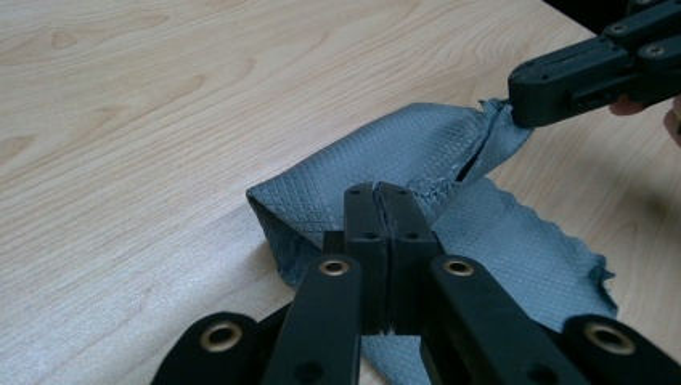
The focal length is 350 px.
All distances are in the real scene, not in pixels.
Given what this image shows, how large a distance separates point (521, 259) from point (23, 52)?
27.3 cm

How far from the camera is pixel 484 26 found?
0.31 m

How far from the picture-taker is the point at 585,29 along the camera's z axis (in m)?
0.37

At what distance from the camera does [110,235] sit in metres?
0.14

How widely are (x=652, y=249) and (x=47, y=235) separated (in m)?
0.30

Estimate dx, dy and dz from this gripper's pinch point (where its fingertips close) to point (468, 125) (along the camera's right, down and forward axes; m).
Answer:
(0.043, -0.035, 0.031)

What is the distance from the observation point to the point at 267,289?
0.455 feet

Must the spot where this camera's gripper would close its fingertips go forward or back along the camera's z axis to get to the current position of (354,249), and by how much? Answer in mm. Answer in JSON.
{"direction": "back", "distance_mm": 37}

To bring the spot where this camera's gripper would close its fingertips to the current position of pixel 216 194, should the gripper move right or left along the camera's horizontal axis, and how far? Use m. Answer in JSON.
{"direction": "left", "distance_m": 0.066}

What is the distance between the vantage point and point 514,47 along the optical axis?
12.00 inches

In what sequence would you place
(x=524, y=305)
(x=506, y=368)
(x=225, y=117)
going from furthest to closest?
1. (x=225, y=117)
2. (x=524, y=305)
3. (x=506, y=368)

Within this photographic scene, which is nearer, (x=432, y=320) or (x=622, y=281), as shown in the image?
(x=432, y=320)

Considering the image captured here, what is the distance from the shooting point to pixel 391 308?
3.03 inches

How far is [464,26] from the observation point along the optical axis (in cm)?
30.4

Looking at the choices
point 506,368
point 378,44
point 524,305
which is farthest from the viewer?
point 378,44

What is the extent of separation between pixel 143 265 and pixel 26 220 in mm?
48

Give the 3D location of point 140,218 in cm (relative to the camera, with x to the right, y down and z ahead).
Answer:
(-8.2, 1.1, 14.3)

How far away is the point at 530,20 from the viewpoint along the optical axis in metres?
0.34

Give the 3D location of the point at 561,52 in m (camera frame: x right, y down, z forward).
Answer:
(0.092, -0.059, 0.144)

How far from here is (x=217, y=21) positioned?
227 millimetres

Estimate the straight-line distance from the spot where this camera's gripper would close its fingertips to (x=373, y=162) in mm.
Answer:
32

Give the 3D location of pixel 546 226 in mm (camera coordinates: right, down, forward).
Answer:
(112, 19, 189)

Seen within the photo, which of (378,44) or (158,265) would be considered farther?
(378,44)

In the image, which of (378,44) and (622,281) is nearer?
(622,281)

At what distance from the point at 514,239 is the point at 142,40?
0.23 meters

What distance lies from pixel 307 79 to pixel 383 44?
7.8cm
